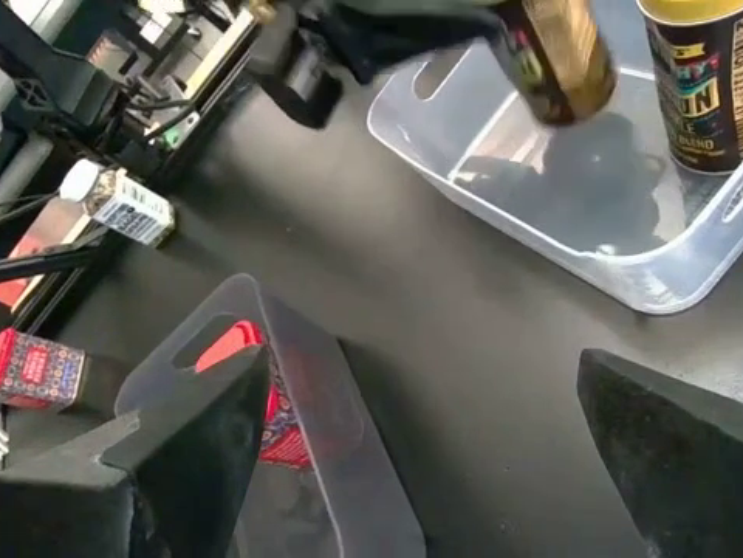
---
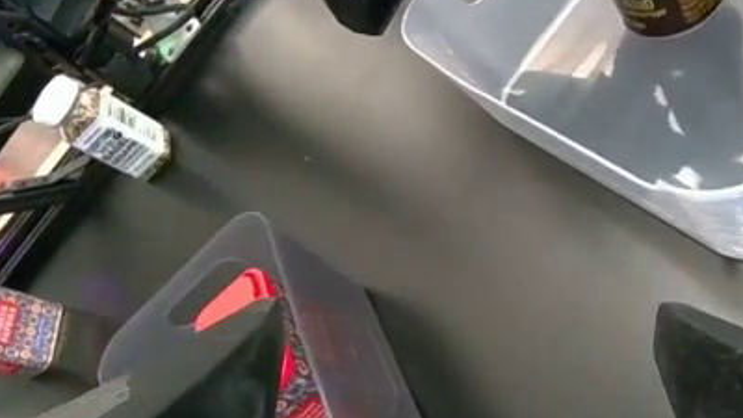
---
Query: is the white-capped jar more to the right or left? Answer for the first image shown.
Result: Left.
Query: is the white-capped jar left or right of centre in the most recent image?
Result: Left.
